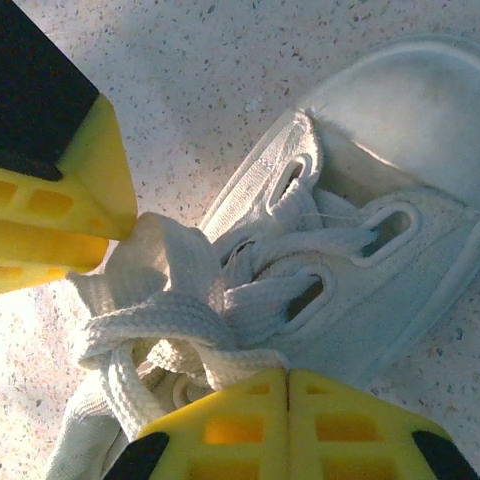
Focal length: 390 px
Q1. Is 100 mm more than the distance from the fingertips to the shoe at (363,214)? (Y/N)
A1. Y

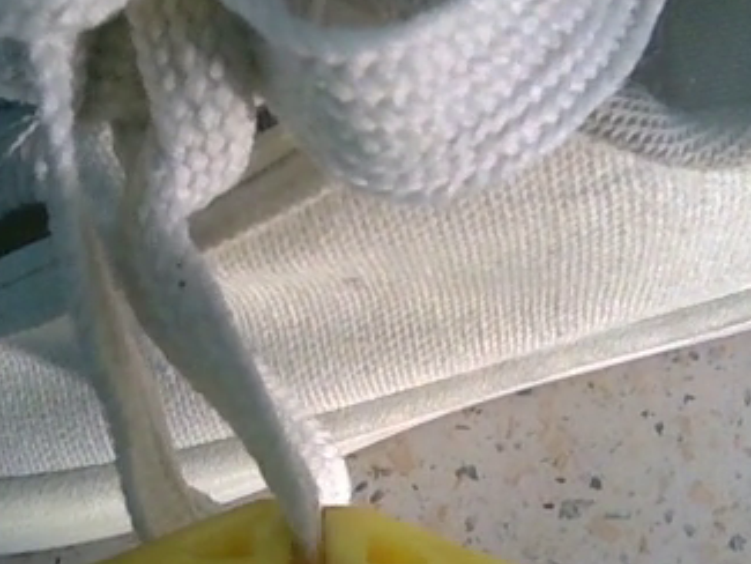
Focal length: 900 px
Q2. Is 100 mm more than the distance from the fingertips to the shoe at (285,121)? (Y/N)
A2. Y

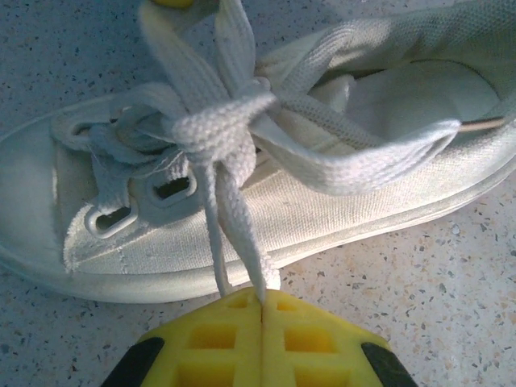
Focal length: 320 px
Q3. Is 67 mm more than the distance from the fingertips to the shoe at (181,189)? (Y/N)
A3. Y

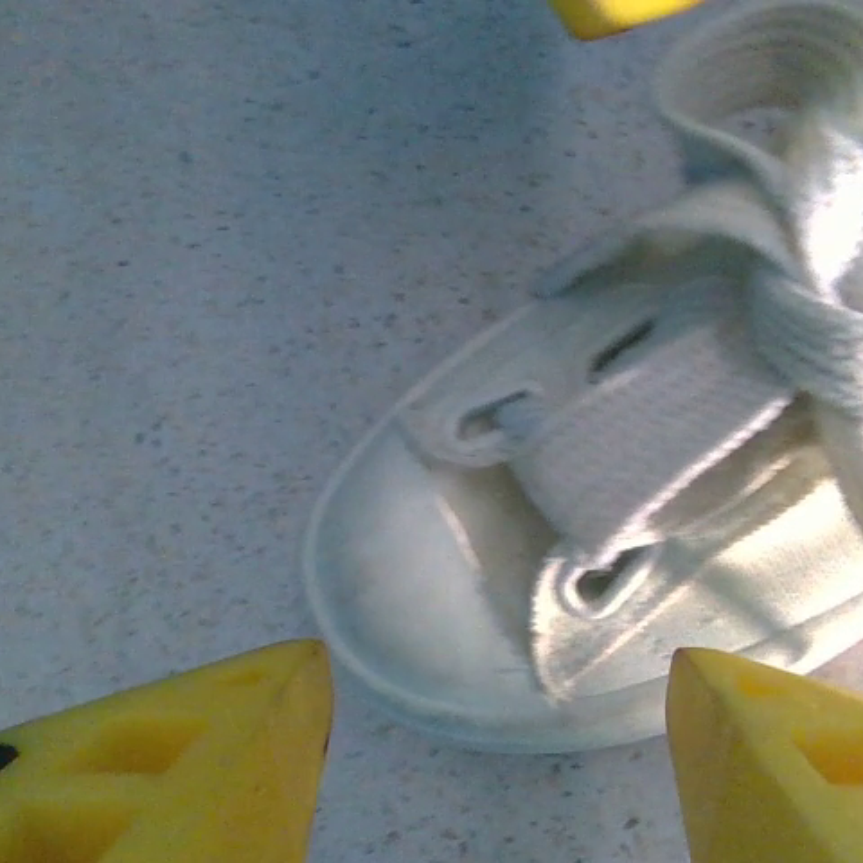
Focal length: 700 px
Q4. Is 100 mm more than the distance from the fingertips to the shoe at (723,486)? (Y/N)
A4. Y

